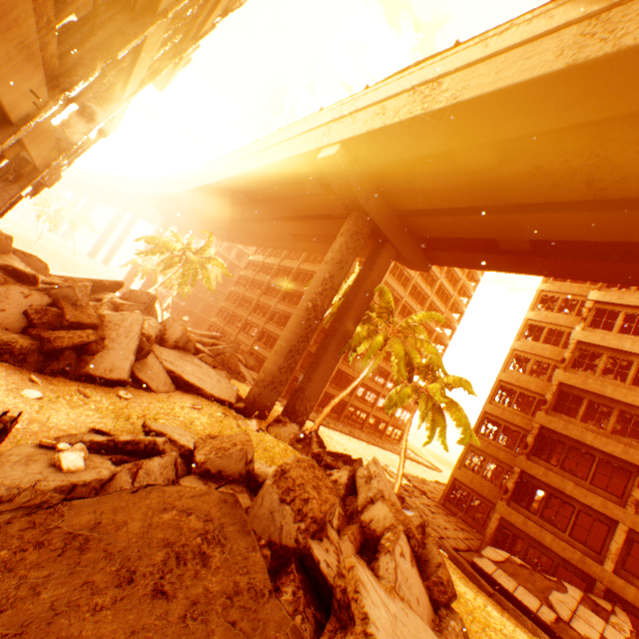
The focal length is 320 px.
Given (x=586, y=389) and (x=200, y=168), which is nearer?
(x=586, y=389)

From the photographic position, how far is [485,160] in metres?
13.5

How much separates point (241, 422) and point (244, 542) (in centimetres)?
1041

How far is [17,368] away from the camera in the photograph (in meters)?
9.17

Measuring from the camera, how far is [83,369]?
35.3 feet

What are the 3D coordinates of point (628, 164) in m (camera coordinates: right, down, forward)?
(10.22, -5.14, 10.57)

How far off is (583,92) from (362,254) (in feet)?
65.4

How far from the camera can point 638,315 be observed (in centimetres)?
1942

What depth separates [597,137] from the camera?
1119 centimetres

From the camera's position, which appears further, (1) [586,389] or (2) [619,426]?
(2) [619,426]

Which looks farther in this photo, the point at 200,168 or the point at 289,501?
the point at 200,168

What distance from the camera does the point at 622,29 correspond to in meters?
8.29

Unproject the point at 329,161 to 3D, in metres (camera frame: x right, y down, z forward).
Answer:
(0.57, -8.62, 17.41)

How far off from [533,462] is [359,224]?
17.9 metres

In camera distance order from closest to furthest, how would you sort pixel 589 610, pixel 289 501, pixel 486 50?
pixel 289 501
pixel 486 50
pixel 589 610

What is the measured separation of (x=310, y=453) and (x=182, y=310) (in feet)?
179

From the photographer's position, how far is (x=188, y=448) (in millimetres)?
8352

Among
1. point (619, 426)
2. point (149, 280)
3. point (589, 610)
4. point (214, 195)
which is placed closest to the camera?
point (589, 610)

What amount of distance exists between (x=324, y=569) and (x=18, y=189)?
11417mm

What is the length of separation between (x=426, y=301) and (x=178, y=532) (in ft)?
148

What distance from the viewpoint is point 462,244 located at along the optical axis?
20641 millimetres

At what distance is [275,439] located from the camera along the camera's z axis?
14109 mm

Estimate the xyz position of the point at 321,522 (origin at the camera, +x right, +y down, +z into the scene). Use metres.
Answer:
(0.04, 3.41, 5.37)
